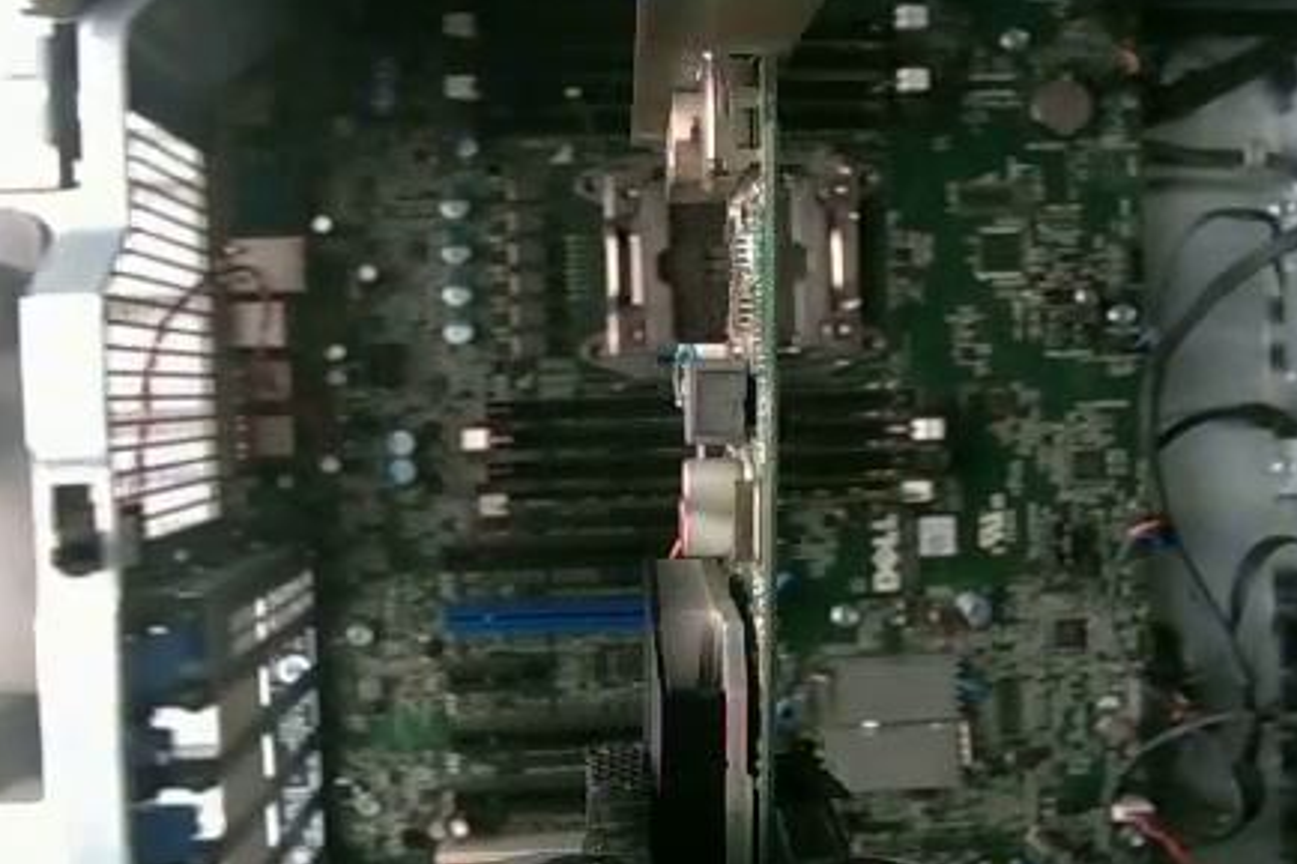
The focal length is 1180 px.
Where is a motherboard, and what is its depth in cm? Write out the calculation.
Position in the image: (509, 318)
Edge pixels: (256, 445), (1134, 415)
Apparent size = √((1134 - 256)² + (445 - 415)²) = 879 px
Actual size ≈ 29.6 cm
Distance from the camera = focal length × actual size / apparent size = 1180 × 29.6 / 879 = 39.7 cm
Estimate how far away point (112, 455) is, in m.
0.250
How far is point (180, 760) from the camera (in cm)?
28.8
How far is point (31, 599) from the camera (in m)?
0.410
